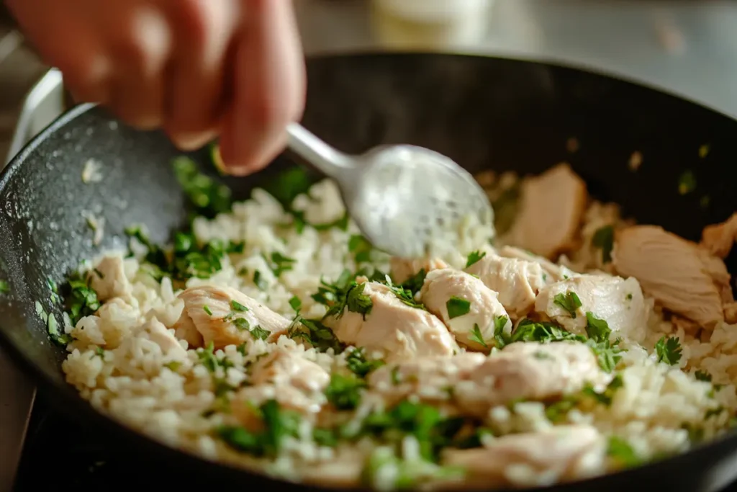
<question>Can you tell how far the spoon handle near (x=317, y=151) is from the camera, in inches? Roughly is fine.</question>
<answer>The spoon handle near (x=317, y=151) sits about 20 inches away.</answer>
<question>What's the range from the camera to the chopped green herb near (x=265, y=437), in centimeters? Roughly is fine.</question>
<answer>It's roughly 39 centimeters from the lens.</answer>
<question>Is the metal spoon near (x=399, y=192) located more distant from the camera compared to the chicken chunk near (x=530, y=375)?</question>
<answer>yes</answer>
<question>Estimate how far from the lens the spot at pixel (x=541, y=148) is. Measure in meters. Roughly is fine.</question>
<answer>0.60 meters or so.</answer>
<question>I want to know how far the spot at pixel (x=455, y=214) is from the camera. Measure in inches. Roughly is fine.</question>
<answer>That's 22 inches.</answer>
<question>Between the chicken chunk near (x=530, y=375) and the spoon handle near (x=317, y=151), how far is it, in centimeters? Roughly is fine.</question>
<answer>About 16 centimeters.</answer>
